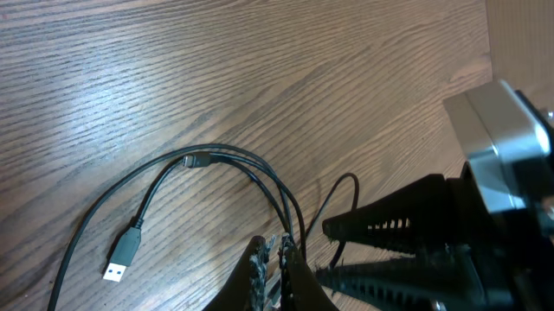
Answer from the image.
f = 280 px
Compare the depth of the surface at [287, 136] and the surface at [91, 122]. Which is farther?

the surface at [287, 136]

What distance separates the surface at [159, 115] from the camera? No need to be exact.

approximately 228 mm

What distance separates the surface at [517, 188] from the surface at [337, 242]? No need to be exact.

approximately 289 mm

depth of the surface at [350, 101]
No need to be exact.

approximately 373 mm

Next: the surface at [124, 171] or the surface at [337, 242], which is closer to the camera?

the surface at [124, 171]

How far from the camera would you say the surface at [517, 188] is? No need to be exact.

approximately 98 mm

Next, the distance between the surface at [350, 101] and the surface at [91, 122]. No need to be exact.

approximately 291 mm

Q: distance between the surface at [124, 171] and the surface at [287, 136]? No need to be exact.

approximately 164 mm

